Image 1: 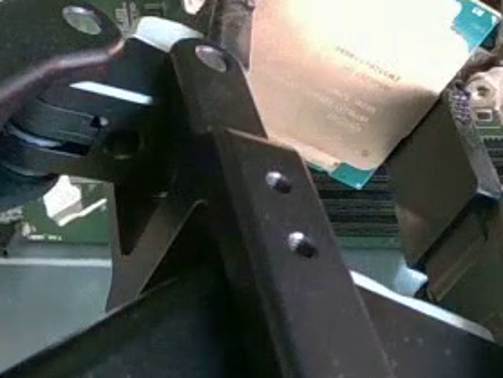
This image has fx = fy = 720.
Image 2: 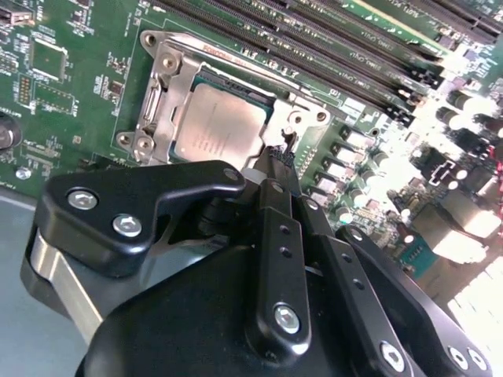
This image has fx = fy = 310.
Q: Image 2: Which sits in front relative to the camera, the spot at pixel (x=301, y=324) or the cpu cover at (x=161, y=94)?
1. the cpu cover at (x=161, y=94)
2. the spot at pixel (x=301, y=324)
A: 2
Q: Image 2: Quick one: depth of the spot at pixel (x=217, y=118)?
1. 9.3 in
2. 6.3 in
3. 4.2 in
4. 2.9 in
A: 2
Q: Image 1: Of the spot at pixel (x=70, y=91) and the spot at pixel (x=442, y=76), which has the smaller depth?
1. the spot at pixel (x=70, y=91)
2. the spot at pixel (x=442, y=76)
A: 1
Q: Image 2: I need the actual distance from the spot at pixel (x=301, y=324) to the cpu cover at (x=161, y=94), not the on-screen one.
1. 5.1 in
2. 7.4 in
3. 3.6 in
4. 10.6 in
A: 1
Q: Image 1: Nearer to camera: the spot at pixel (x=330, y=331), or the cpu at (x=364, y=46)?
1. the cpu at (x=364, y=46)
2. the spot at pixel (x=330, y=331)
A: 2
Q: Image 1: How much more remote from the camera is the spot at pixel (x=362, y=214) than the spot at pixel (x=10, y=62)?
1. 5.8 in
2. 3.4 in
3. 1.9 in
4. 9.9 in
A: 1
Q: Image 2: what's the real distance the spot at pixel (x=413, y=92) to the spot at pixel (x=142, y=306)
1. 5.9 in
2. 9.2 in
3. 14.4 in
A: 1
